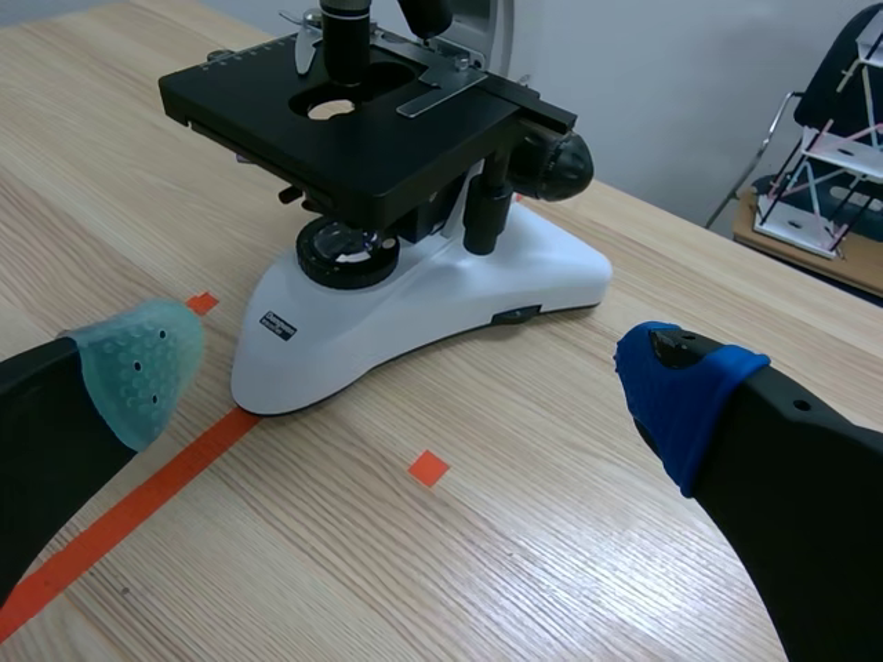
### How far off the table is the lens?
~310 mm.

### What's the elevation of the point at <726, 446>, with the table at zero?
~238 mm.

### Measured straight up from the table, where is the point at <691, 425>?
~234 mm.

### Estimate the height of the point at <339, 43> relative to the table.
~207 mm.

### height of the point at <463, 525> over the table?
~0 mm.

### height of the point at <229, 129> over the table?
~181 mm.

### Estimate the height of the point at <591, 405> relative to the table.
~0 mm.

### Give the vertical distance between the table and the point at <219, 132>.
~177 mm.

